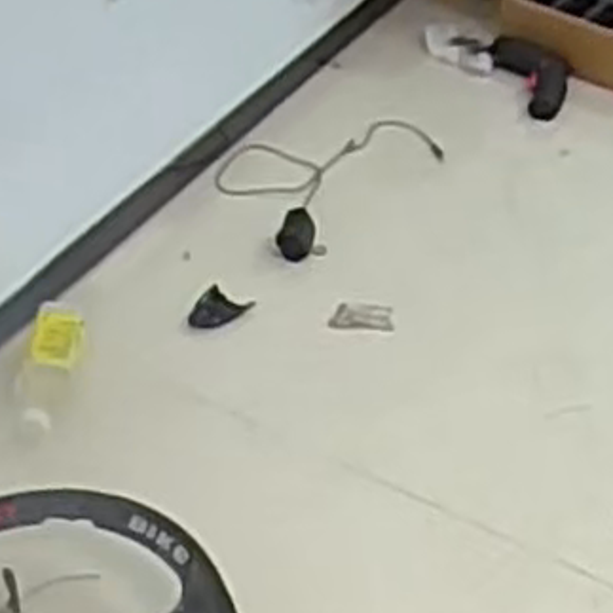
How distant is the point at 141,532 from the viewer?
1.143 m

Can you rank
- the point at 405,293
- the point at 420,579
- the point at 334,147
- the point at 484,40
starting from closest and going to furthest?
the point at 420,579 → the point at 405,293 → the point at 334,147 → the point at 484,40

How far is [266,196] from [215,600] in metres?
0.693

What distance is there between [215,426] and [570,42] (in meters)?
0.850

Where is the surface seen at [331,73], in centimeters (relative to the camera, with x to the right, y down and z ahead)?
(3.5, -33.2, 192.9)

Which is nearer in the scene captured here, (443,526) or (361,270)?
(443,526)

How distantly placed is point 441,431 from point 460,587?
18.0 centimetres

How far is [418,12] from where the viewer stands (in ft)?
6.637

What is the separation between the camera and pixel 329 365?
1468 mm

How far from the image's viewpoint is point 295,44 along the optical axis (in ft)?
6.869

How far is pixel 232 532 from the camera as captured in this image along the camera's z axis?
1.326 meters

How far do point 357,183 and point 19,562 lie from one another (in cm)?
73.1

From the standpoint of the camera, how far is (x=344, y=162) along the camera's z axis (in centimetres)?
176.7

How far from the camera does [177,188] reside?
5.654ft

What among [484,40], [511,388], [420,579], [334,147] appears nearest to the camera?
[420,579]

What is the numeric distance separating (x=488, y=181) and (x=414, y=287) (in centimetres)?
24.9

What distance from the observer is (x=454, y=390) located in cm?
141.4

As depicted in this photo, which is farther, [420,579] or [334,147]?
[334,147]

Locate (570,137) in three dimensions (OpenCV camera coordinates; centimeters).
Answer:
(35.5, -22.7, 181.3)

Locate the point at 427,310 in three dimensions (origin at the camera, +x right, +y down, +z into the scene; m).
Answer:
(0.138, 0.004, 1.524)

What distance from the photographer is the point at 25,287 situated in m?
1.467

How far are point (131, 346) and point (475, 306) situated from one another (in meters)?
0.386

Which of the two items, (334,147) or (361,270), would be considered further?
(334,147)
